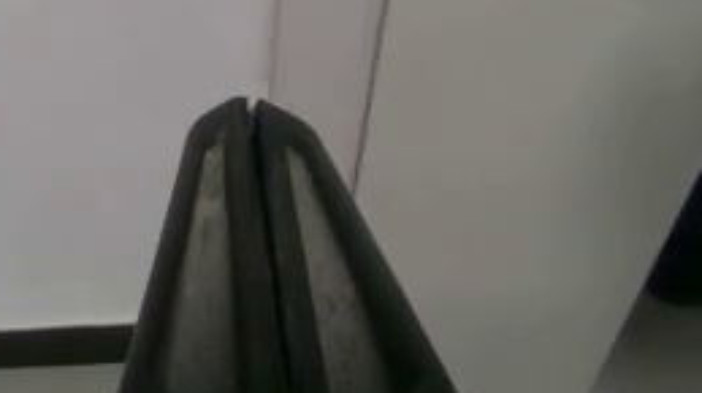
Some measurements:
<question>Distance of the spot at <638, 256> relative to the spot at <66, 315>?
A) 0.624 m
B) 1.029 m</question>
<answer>A</answer>
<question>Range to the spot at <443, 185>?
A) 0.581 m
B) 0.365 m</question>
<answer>A</answer>
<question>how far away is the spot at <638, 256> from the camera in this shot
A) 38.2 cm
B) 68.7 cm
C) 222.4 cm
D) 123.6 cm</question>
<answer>B</answer>
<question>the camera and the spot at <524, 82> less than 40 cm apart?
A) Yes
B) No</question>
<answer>B</answer>
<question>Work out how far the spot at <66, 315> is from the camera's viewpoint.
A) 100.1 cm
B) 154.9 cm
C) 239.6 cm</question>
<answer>A</answer>
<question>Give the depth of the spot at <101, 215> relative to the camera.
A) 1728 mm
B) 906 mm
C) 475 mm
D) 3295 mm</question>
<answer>B</answer>
